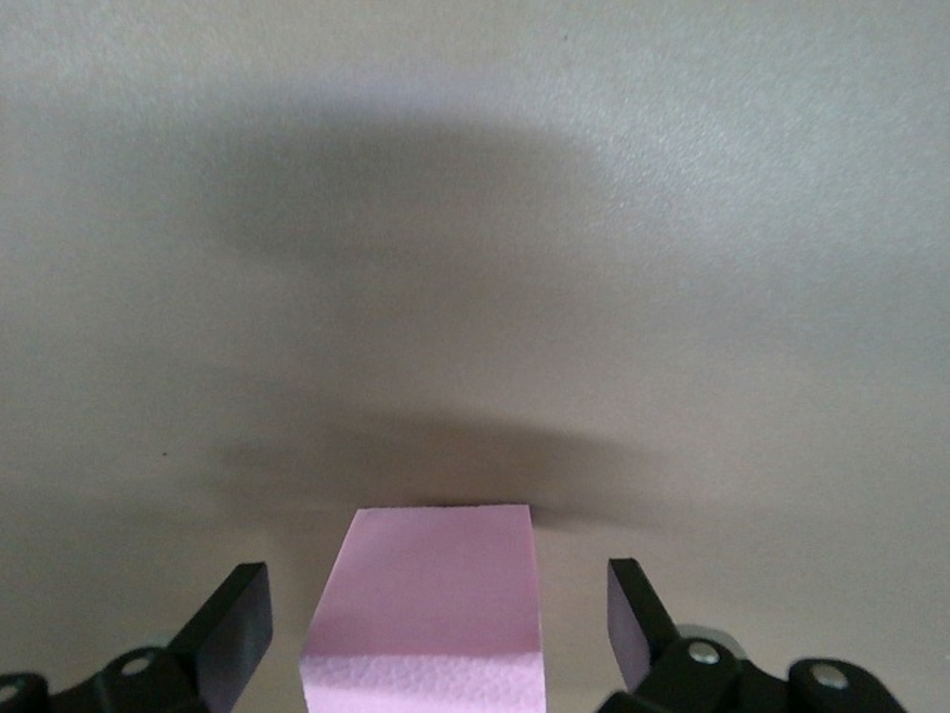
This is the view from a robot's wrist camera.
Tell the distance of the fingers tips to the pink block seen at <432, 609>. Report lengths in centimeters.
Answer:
2.3
